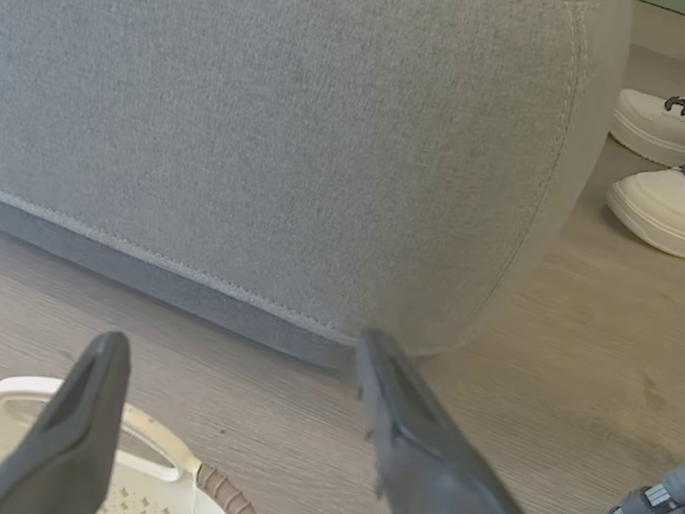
Question: How far away from the viewer does pixel (x=562, y=26) sit? Answer in centimetres.
Answer: 27.7

Question: what depth is pixel (x=659, y=185) at
Answer in centimetres.
Answer: 76.2

Question: I need to know: is pixel (x=272, y=431) nearer the camera than pixel (x=271, y=130) is? (Y/N)
Answer: N.

Question: Is the camera more than 70 centimeters away from pixel (x=412, y=124)? (Y/N)
Answer: N.

Question: What's the distance to pixel (x=213, y=168) from the camera position? Answer in centimetres.
Answer: 32.2

Question: Depth estimate for pixel (x=582, y=256), please. Answer in centimetres.
Answer: 72.6

Question: What is the true 3D distance from pixel (x=213, y=168) to pixel (x=659, y=185)? Answer in centimetres.
Answer: 63.4

